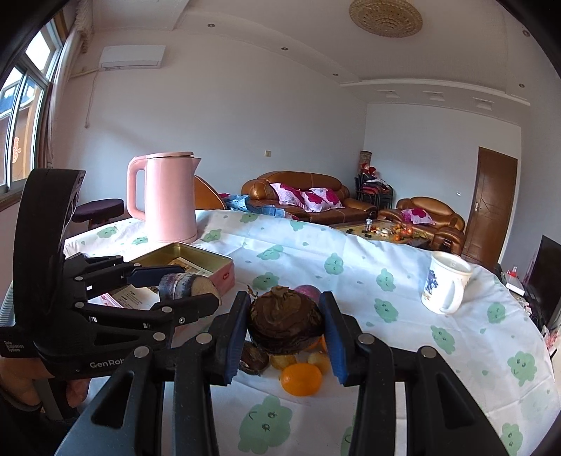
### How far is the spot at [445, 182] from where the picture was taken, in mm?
3071 mm.

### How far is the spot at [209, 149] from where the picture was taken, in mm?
2435 mm.

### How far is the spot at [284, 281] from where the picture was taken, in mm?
394 mm.

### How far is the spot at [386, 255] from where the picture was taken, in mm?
453 mm.

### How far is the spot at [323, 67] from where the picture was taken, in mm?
2773 mm.

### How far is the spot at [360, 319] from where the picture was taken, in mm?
303 mm.

